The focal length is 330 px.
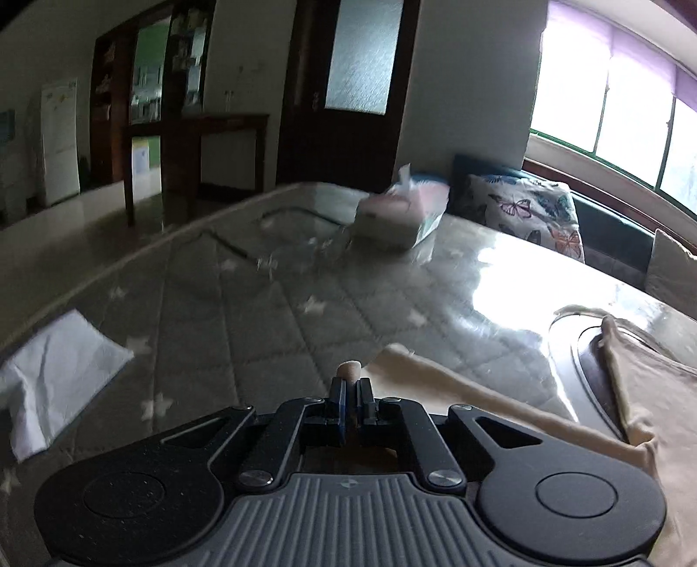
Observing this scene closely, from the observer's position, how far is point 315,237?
1.209ft

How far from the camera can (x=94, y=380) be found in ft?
0.503

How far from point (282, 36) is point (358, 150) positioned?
103.9 centimetres

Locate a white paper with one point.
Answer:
(57,375)

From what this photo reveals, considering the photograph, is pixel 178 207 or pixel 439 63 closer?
pixel 439 63

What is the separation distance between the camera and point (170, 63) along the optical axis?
2.004 meters

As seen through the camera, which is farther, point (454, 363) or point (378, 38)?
point (378, 38)

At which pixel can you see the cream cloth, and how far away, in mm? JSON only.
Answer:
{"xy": [497, 401], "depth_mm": 159}

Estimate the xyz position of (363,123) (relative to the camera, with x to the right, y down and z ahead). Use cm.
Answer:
(8.7, -124.4, 194.9)

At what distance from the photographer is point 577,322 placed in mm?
309

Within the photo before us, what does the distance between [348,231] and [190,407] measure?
29.7 cm

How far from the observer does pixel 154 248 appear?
305 mm

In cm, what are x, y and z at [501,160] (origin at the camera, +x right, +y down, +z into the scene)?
(88.2, -85.6, 161.0)

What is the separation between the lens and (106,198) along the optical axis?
2476mm

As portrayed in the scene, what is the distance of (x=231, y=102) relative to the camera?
6.421ft

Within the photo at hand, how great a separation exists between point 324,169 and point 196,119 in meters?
0.992

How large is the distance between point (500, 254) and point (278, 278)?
0.321 meters

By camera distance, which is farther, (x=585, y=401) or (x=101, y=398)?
(x=585, y=401)

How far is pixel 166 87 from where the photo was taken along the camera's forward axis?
6.953ft
